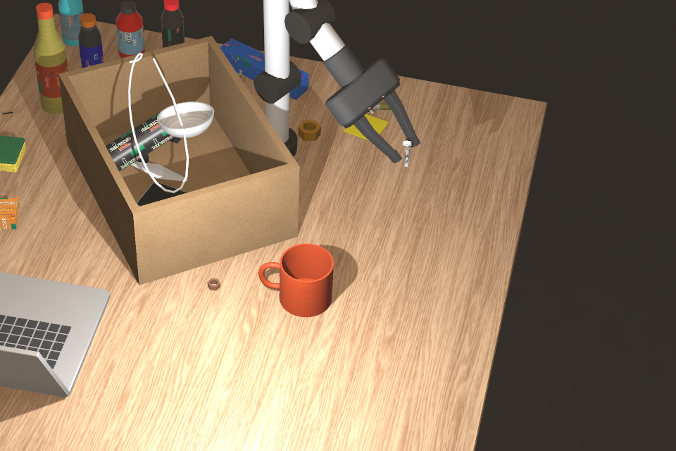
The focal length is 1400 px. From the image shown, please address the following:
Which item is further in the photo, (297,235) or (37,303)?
(297,235)

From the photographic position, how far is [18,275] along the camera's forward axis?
2.410m

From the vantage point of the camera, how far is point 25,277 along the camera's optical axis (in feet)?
7.899

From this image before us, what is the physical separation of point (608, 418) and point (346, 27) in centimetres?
152.6

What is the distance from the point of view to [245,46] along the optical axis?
2.849 m

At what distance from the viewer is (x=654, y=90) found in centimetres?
395.1

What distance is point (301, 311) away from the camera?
237.6 centimetres

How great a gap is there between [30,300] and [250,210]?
401 mm

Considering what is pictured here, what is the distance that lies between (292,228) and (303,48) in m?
1.604

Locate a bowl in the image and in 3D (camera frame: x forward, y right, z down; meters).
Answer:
(189, 118), at (2.551, -0.269, -0.194)

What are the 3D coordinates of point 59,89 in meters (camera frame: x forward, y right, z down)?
(2.699, -0.535, -0.262)

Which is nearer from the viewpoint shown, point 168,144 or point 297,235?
point 297,235

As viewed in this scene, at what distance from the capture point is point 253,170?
2610 millimetres

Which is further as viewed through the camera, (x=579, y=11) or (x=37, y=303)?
(x=579, y=11)

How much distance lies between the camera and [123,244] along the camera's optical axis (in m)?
2.448

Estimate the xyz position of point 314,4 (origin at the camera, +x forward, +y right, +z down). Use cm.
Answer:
(236.6, -4.0, -37.2)

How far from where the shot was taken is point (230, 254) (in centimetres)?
247.3

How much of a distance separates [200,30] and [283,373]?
1969 mm
